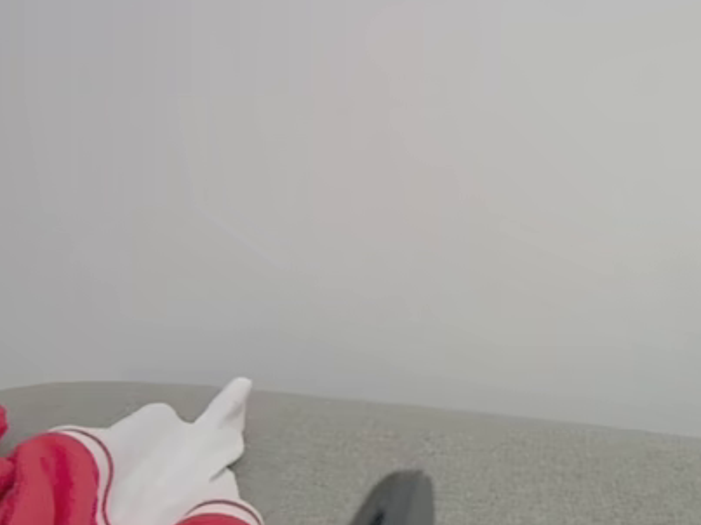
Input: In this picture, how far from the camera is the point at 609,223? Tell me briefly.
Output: The camera sees the point at 609,223 at a depth of 57.9 centimetres.
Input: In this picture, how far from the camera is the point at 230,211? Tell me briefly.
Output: The camera sees the point at 230,211 at a depth of 63.2 centimetres.
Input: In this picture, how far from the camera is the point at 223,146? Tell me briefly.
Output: The camera sees the point at 223,146 at a depth of 61.9 centimetres.
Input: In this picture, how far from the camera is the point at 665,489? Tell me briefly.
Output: The camera sees the point at 665,489 at a depth of 39.0 centimetres.
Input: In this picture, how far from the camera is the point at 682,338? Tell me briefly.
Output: The camera sees the point at 682,338 at a depth of 59.2 centimetres.
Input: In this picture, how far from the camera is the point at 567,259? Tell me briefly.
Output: The camera sees the point at 567,259 at a depth of 59.3 centimetres.
